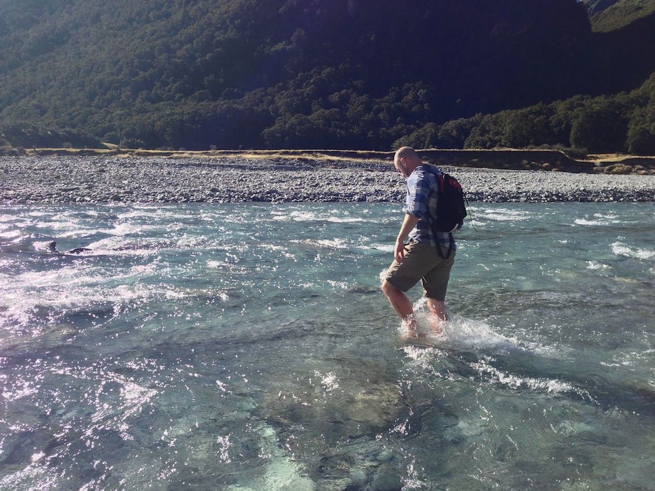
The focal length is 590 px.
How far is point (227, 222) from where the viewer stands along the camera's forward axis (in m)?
14.6

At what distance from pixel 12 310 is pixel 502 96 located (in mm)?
66029

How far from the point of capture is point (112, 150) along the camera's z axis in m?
39.5

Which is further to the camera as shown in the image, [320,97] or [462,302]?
[320,97]

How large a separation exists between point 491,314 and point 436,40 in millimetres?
72955

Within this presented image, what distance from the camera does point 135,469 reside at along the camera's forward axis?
10.9ft

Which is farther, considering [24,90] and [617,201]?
[24,90]

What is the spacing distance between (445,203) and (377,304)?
203 cm

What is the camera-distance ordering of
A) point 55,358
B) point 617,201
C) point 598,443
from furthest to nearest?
1. point 617,201
2. point 55,358
3. point 598,443

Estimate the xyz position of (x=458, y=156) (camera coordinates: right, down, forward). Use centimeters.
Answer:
(792, -535, 3550)

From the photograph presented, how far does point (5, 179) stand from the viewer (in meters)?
22.5

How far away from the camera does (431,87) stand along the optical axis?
217ft

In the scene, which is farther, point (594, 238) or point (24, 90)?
point (24, 90)

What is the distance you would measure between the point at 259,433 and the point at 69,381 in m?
1.70

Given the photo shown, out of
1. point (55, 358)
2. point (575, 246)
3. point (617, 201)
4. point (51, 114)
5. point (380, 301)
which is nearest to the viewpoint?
point (55, 358)

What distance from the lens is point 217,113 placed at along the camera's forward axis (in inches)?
2299

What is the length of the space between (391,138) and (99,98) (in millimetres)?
32448

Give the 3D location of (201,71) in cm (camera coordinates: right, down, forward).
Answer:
(-1445, -1985, 6719)

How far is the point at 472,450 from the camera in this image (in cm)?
355

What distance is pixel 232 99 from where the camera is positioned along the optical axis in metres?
64.1

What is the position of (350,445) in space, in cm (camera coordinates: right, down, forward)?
(14, 122, 359)

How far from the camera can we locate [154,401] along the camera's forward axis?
13.6 feet

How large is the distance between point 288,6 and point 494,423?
78.7 metres
